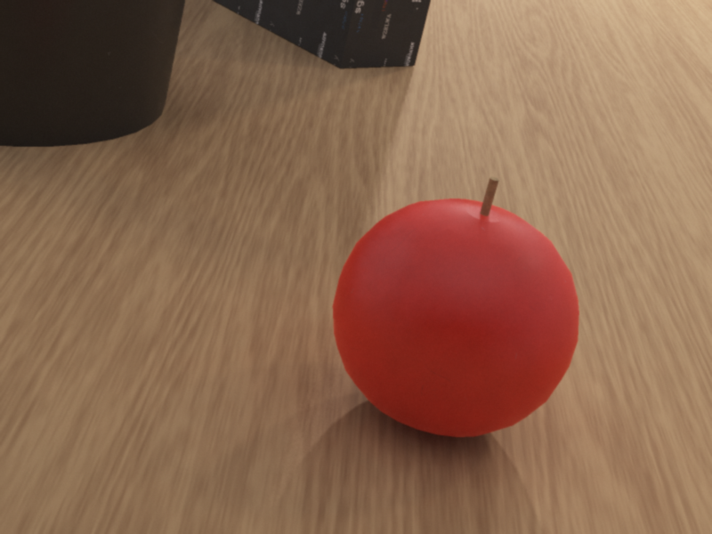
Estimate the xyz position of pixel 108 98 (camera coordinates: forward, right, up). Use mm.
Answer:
(480, -94, 64)

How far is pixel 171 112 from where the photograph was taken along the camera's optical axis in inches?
21.11

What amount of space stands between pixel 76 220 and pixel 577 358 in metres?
0.17

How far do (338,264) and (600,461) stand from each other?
0.12 meters

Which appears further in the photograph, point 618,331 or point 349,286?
point 618,331

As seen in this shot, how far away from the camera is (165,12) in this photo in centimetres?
49.2

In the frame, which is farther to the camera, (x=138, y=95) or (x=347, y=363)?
(x=138, y=95)

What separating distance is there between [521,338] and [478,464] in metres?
0.04

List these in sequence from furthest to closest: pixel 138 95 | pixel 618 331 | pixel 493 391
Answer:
1. pixel 138 95
2. pixel 618 331
3. pixel 493 391

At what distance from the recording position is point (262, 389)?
0.35m

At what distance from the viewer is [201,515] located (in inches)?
11.45

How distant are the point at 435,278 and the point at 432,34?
47.9 cm

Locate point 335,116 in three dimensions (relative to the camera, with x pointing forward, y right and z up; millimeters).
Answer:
(582, -10, 70)

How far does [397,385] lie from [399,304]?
2.1 cm

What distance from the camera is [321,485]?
12.29 inches

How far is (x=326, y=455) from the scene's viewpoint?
32.5 cm

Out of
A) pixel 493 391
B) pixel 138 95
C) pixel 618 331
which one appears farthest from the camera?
pixel 138 95

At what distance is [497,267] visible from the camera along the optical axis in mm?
316

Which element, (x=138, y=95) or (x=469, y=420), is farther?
(x=138, y=95)

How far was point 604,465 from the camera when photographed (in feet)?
1.15

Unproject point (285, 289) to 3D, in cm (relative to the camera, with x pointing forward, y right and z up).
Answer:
(40.7, -2.3, -0.7)

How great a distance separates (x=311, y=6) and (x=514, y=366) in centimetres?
38.8

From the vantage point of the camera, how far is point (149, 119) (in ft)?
1.68
